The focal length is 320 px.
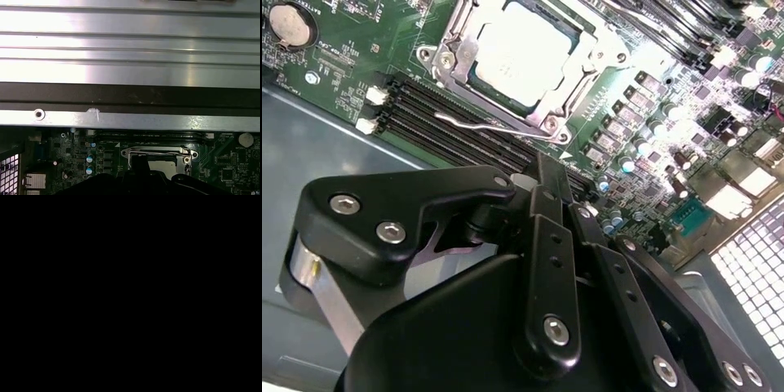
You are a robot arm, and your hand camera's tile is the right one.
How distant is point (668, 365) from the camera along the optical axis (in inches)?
2.70

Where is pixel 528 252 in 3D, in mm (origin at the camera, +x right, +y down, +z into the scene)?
(2, 16, 88)

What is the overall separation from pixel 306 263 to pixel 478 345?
0.046 meters

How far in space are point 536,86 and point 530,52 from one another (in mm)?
18

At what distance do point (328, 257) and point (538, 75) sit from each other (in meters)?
0.143

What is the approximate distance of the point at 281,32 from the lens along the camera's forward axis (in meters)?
0.171

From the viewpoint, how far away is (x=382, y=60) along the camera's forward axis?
0.601ft

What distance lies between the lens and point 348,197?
0.077 meters

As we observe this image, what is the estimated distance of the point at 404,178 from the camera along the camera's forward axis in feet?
0.303

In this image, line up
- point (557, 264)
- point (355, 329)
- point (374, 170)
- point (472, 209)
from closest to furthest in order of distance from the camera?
point (355, 329), point (557, 264), point (472, 209), point (374, 170)

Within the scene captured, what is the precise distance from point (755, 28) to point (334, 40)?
0.717ft

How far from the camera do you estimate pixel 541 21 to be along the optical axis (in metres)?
0.164

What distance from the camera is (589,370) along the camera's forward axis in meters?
0.068

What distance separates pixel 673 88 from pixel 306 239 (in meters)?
0.194

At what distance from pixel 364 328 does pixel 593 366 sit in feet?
0.158

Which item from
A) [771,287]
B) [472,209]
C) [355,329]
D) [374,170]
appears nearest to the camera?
[355,329]

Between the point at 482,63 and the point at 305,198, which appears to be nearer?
the point at 305,198

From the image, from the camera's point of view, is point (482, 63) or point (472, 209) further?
point (482, 63)

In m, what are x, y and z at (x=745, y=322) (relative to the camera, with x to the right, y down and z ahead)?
(0.119, 0.069, 0.171)

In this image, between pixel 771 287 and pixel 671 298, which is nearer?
pixel 671 298

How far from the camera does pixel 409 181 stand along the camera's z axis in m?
0.093

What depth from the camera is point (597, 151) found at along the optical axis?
203 mm

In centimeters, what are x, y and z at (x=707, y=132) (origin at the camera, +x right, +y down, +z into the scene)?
(11.6, -3.8, 20.2)
